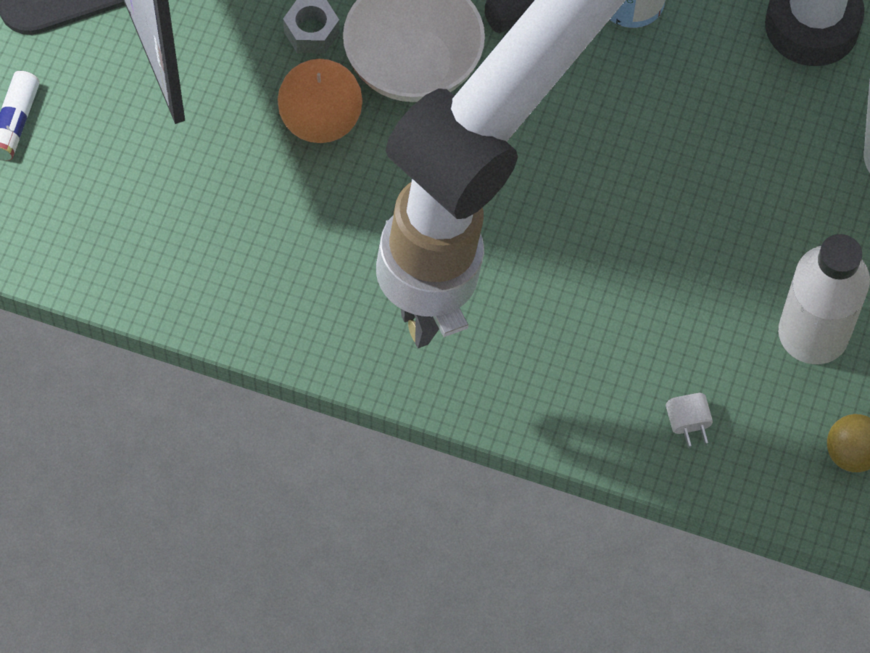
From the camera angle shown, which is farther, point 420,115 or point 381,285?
point 381,285

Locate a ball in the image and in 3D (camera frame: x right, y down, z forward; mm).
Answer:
[850, 442], at (302, 84, 1897)

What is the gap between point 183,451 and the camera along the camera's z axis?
2819 mm

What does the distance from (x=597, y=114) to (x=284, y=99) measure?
249 mm

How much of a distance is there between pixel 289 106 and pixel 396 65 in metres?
0.112

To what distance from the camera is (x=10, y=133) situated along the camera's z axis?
2.019 meters

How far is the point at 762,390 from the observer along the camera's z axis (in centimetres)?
195.8

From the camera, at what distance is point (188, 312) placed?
1978mm

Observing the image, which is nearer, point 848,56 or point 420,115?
point 420,115

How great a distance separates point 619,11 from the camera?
6.794ft

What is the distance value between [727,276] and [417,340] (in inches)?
11.07

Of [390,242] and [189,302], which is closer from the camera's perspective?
[390,242]

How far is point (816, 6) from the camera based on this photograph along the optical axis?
202.7 cm

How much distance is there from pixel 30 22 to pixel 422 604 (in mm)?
913

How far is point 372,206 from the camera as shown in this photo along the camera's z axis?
6.626 feet

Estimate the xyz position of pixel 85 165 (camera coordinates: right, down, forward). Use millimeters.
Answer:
(-271, -125, 2031)

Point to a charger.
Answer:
(689, 415)

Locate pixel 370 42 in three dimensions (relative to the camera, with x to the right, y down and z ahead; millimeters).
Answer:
(-51, -225, 2070)

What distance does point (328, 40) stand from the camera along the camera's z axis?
81.38 inches
